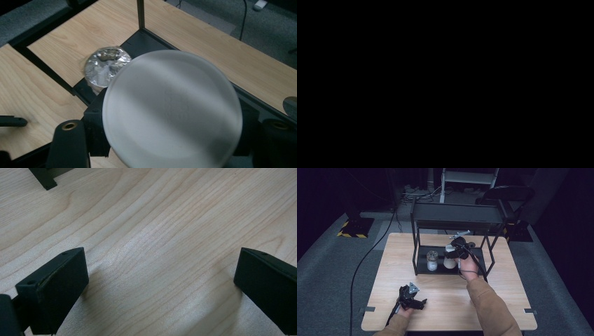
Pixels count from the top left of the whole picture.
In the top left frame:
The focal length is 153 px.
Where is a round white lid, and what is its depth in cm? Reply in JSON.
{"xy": [171, 108], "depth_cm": 7.0}
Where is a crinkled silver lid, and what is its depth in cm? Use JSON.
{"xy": [105, 65], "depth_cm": 17.9}
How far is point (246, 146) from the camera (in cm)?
7.2
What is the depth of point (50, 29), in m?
0.20
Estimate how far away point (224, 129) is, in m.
0.07
